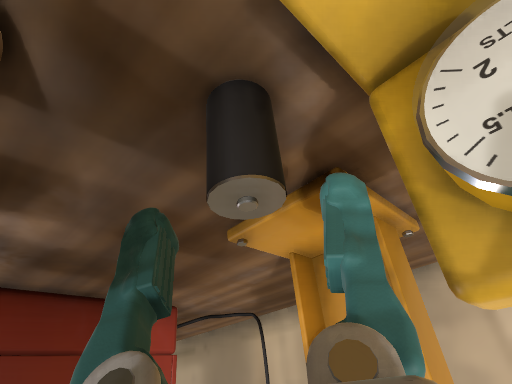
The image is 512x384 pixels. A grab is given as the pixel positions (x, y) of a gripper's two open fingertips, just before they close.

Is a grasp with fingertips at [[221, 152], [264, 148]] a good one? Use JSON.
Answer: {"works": false, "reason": "too_narrow"}

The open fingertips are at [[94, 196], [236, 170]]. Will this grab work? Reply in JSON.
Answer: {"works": false, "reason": "finger_hits_object"}

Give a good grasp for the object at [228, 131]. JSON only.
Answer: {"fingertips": [[182, 155], [302, 145]]}

